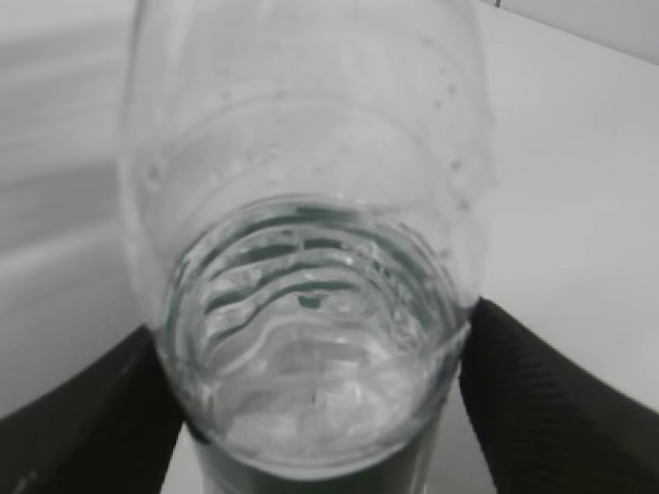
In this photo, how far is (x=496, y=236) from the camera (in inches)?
9.66

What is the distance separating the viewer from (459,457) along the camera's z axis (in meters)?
0.161

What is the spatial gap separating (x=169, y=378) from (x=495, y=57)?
0.393 m

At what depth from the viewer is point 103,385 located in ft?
0.272

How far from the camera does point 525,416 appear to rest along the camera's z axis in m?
0.088

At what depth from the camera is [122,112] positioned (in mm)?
348

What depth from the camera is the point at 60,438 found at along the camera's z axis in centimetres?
6.8

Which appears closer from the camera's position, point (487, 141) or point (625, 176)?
point (625, 176)

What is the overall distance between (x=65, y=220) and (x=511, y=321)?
0.755 ft

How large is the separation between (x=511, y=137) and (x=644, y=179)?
77mm

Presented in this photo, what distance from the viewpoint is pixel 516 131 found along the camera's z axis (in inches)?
12.74

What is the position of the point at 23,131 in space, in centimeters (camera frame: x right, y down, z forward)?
(-19.9, -6.2, 32.8)

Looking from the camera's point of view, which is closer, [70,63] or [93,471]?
[93,471]

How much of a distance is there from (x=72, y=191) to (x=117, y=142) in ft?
0.176

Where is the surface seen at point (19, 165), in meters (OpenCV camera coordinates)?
(-0.183, -0.037, 0.297)

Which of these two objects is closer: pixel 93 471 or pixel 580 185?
pixel 93 471

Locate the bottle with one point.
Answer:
[310,308]

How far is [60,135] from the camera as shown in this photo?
324 mm
